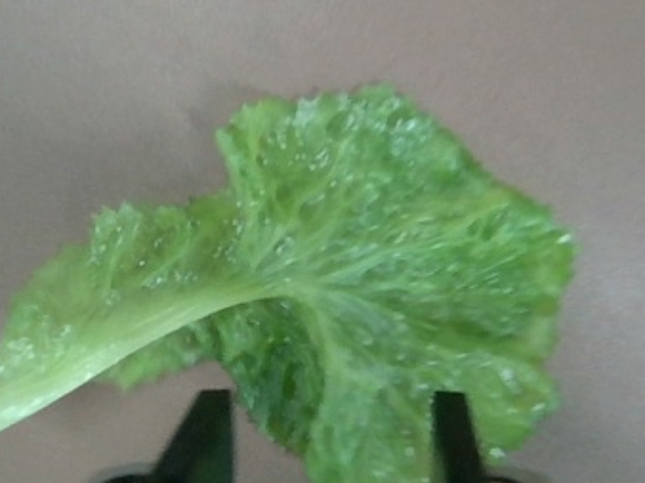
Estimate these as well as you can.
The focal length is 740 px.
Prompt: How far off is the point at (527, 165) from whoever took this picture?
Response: Roughly 23.1cm.

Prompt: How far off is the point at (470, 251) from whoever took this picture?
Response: Roughly 22.2cm.

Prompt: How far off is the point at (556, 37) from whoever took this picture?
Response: Roughly 22.4cm.

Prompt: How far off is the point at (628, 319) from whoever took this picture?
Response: Roughly 24.1cm.

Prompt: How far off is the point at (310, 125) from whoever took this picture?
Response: Roughly 22.2cm.

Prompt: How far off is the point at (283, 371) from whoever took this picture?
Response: Roughly 22.7cm.

